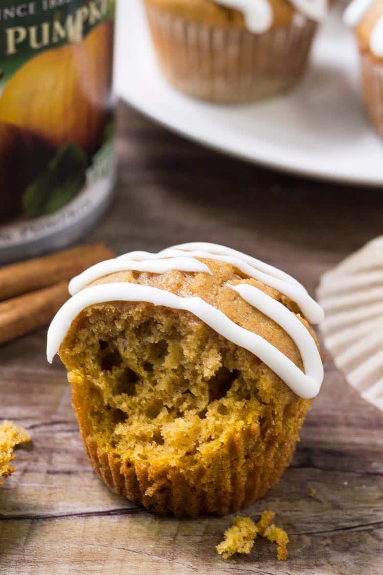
Prompt: Along the viewing direction, how far away is the cake crumb on table @ (249,534)? Tell me briefly.
Response: Close to 27.8cm.

